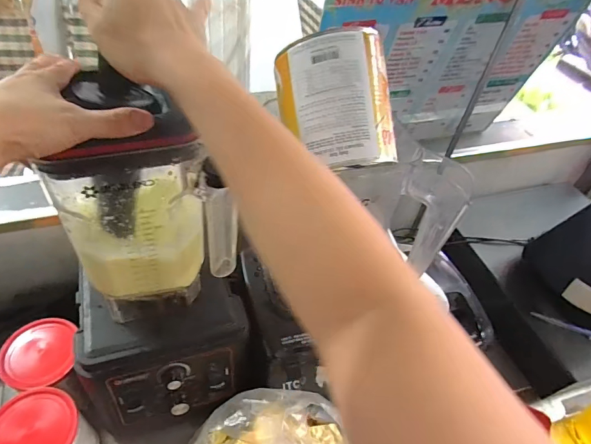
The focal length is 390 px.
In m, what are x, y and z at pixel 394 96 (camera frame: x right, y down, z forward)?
(0.152, -0.194, 0.647)

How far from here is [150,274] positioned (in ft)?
1.271

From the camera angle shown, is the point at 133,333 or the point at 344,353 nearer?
the point at 344,353

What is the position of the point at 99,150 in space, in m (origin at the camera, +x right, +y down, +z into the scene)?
(-0.145, -0.052, 0.279)

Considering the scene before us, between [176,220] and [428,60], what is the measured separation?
1.513 feet

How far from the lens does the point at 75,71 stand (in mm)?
325

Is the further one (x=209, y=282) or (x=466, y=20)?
(x=466, y=20)

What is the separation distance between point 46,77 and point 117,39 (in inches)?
2.86

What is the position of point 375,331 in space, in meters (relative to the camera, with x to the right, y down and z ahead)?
(0.039, 0.056, 0.195)

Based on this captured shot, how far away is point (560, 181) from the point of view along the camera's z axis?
3.057 feet

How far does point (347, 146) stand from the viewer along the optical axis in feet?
1.058

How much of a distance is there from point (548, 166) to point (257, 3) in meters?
1.642

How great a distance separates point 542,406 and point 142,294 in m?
0.683

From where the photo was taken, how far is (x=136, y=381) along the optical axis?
0.436m

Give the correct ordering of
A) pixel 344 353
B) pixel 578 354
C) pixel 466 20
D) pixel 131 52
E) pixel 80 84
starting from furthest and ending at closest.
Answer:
pixel 578 354
pixel 466 20
pixel 80 84
pixel 131 52
pixel 344 353

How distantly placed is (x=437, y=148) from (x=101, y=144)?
663 mm

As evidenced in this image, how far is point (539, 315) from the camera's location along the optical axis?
648 millimetres

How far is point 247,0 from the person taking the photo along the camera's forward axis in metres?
1.995

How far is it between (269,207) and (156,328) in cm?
29.4

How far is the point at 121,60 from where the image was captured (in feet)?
0.861

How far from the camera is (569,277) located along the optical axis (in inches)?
25.01

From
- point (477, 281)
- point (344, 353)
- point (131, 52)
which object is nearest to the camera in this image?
point (344, 353)
